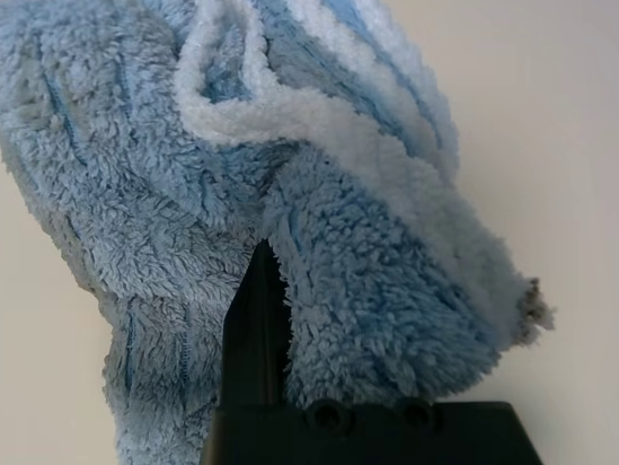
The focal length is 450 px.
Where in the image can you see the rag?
[227, 175]

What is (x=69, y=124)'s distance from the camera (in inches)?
4.19

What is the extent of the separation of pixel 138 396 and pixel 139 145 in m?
0.064

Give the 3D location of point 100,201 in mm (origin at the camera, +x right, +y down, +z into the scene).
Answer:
(-53, -8, 109)

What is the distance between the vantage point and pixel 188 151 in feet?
0.357

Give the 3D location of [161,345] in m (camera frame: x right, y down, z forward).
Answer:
(-0.038, 0.029, 0.114)

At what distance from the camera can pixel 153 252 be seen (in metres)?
0.110

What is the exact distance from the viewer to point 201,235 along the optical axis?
113 mm

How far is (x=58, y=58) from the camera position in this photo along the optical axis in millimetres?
104

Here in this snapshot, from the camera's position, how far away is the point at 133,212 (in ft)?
0.364

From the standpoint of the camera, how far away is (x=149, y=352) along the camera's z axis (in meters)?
0.113

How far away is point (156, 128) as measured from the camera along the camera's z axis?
10.8 centimetres

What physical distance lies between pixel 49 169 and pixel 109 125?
18 mm

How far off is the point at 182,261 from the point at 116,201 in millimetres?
23
